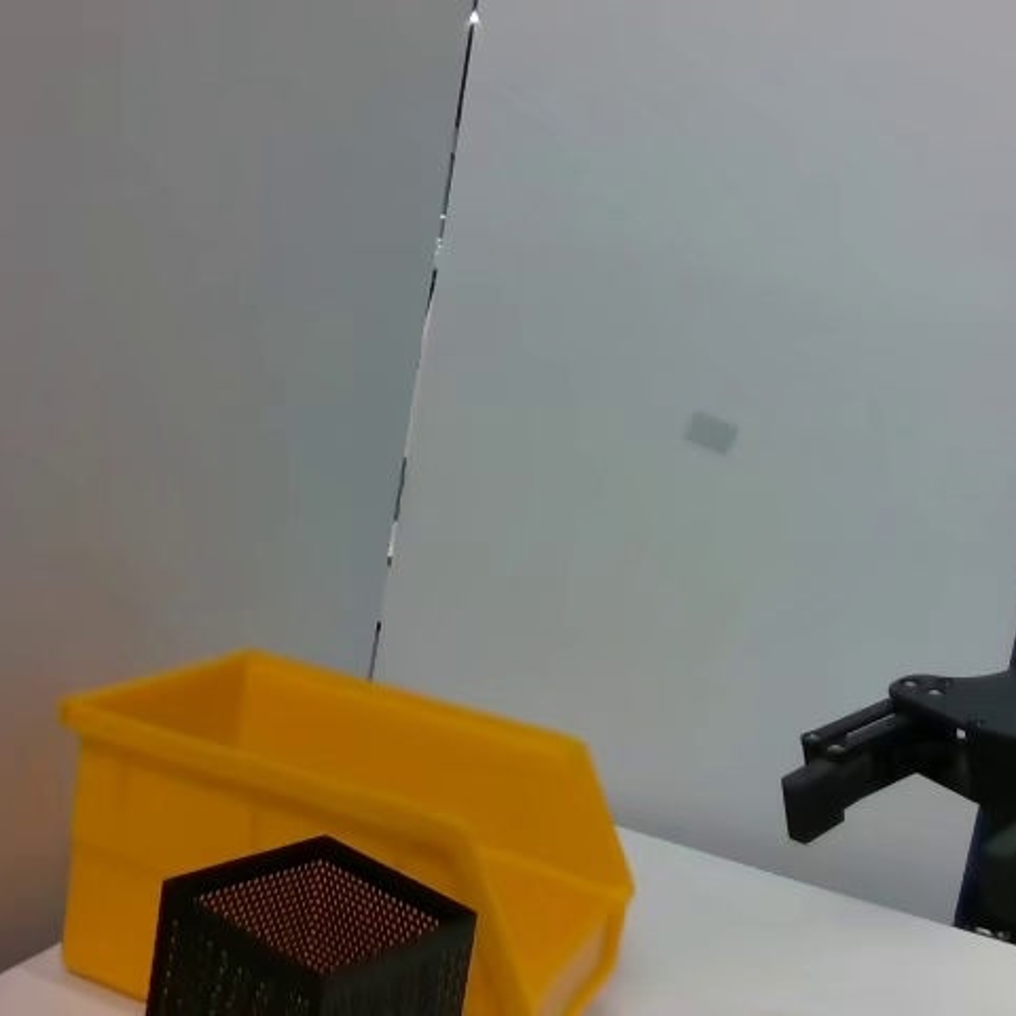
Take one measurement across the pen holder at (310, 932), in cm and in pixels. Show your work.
True span ≈ 9.6 cm
Edges: (157, 926), (475, 926)
Apparent span = 475 − 157 = 318 px
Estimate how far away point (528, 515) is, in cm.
84.3
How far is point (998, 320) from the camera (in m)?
0.767
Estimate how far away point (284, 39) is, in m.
0.650
